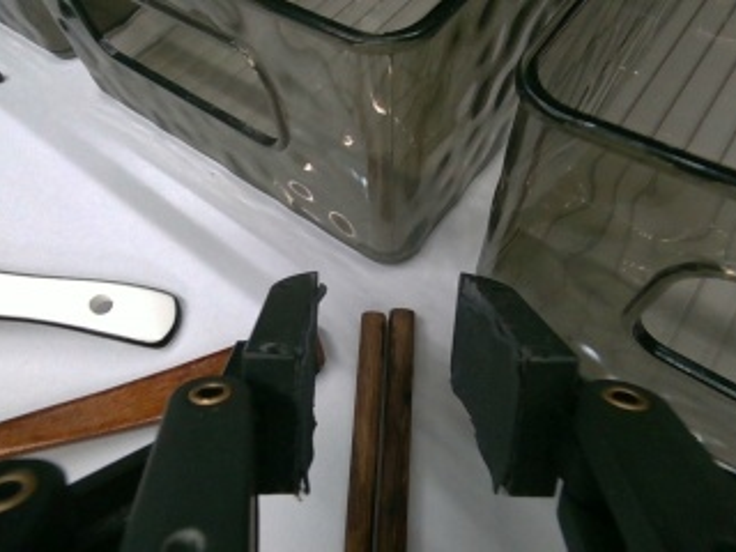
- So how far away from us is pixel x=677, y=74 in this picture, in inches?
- roughly 7.0 inches
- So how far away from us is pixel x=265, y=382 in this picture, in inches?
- roughly 2.8 inches
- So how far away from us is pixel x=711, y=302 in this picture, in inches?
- roughly 5.4 inches
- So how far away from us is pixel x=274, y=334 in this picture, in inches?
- roughly 3.0 inches
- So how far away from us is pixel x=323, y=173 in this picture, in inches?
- roughly 5.0 inches
